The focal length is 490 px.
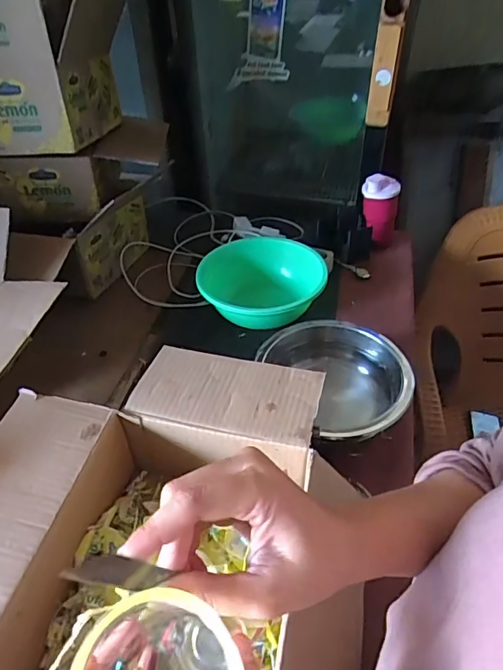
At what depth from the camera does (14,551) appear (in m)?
0.461

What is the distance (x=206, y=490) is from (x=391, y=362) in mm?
570

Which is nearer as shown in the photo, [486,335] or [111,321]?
[111,321]

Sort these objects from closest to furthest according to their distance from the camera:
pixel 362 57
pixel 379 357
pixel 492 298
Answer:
pixel 379 357, pixel 492 298, pixel 362 57

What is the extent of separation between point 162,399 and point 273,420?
0.140 m

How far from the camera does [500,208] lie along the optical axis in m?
1.198

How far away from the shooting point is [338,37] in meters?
2.223

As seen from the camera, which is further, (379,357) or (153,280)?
(153,280)

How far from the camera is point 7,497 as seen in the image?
1.640 feet

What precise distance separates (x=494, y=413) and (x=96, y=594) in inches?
42.91

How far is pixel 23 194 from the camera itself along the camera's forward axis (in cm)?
89.6

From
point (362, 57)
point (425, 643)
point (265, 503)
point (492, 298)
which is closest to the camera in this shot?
point (265, 503)

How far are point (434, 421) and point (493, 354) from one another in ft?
1.152

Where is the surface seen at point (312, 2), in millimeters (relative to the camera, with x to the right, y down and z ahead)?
(279, -1531, 2237)

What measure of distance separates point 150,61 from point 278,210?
505 mm

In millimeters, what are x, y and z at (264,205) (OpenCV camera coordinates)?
(38, -368, 1379)

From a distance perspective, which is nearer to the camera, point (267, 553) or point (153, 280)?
point (267, 553)

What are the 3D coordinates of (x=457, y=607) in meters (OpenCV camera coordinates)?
(0.105, 0.139, 0.248)

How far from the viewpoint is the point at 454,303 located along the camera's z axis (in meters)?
1.231

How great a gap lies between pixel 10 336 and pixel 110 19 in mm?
578

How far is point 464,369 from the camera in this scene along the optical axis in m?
1.257

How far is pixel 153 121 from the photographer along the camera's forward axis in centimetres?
105.4

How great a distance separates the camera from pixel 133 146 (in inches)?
40.72
